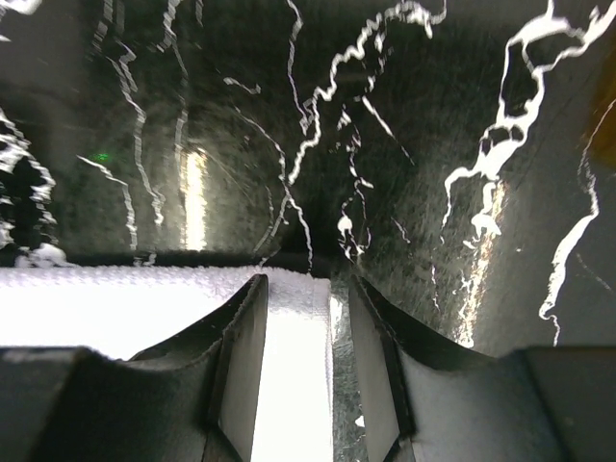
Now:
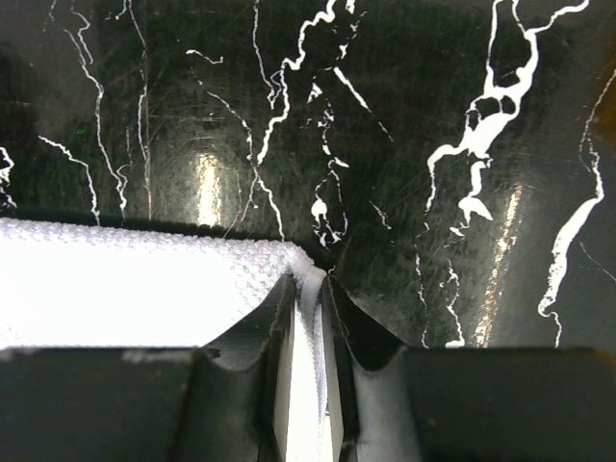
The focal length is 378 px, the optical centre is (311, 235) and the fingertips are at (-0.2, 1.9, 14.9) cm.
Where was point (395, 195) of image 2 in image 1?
[414, 213]
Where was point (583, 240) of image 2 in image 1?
[580, 251]
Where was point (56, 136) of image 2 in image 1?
[96, 156]
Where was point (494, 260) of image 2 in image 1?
[501, 270]
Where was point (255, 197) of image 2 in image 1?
[286, 214]
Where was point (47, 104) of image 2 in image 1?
[90, 127]
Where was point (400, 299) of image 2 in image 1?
[417, 305]
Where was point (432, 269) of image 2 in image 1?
[446, 279]
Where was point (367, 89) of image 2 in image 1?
[392, 118]
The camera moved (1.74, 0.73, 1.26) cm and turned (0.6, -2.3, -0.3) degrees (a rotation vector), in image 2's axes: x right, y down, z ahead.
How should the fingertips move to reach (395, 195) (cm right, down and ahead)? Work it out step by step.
Match in image 1: (414, 213)
Lens distortion: small
With the camera's turn undone = (414, 213) rotated by (-0.6, 2.3, 0.3) degrees = (431, 217)
Shift in x = 431 - 395 = 36 px
Pixels from centre = 431 - 311 = 120 px
Depth = (focal length * move right - pixels from centre * move ahead) / shift = (378 * 1.74 - 120 * 1.26) / 36 = (657.72 - 151.2) / 36 = 506.52 / 36 = 14.1 cm
Right of the camera = (x - centre x) * depth / focal length = (395 - 311) * 14.1 / 378 = 3.1 cm
Down from the camera = (y - centre y) * depth / focal length = (195 - 235) * 14.1 / 378 = -1.5 cm
Offset = (right, down, depth) - fingertips = (3.1, -1.5, 14.1) - (-0.2, 1.9, 14.9) = (3.3, -3.4, -0.8) cm
If I closed now, would that point be between the fingertips? no
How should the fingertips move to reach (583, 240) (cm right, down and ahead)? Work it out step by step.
Match in image 1: (580, 251)
Lens distortion: small
With the camera's turn undone = (580, 251) rotated by (-0.6, 2.3, 0.3) degrees = (604, 257)
Shift in x = 604 - 583 = 21 px
Pixels from centre = 604 - 311 = 293 px
Depth = (focal length * move right - pixels from centre * move ahead) / shift = (378 * 1.74 - 293 * 1.26) / 21 = (657.72 - 369.18) / 21 = 288.54 / 21 = 13.7 cm
Right of the camera ~ 10.0 cm
Down from the camera ~ 0.2 cm
Offset = (right, down, depth) - fingertips = (10.0, 0.2, 13.7) - (-0.2, 1.9, 14.9) = (10.2, -1.7, -1.2) cm
If I closed now, would that point be between the fingertips? no
